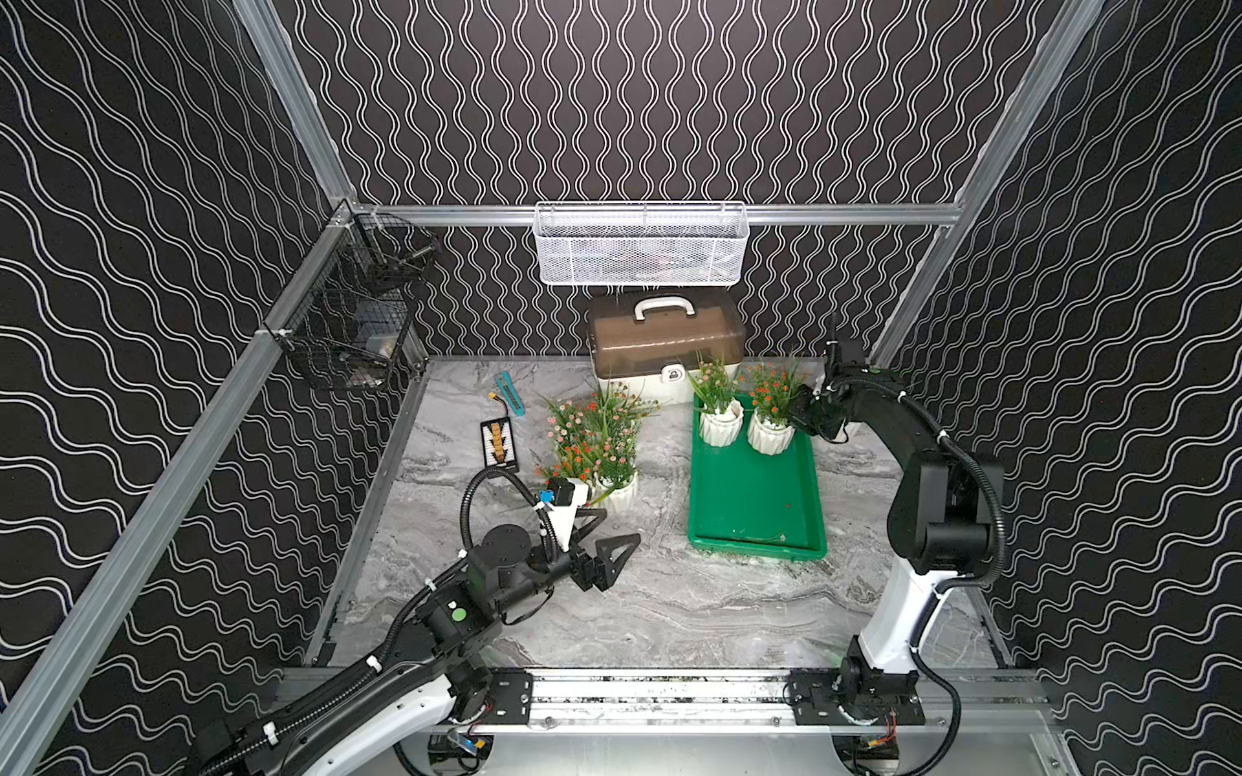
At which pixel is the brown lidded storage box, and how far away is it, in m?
(651, 340), 0.968 m
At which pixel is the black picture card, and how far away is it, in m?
(501, 457), 1.022 m
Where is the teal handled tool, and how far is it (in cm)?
(517, 403), 112.9 cm
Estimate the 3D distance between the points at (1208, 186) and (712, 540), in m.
0.768
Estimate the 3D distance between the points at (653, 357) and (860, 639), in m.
0.645
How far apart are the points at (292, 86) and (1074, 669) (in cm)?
148.4
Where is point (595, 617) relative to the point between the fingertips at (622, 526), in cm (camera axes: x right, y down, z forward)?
-4.7, 18.8, 12.0
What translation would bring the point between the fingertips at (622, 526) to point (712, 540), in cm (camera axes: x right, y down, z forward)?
16.1, 6.3, 14.9
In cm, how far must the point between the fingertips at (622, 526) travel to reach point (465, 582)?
22.9
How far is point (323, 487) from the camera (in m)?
0.874
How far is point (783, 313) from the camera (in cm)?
116.9
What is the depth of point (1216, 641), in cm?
53.5
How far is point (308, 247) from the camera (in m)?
0.838
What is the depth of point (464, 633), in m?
0.552
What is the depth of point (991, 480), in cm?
52.6
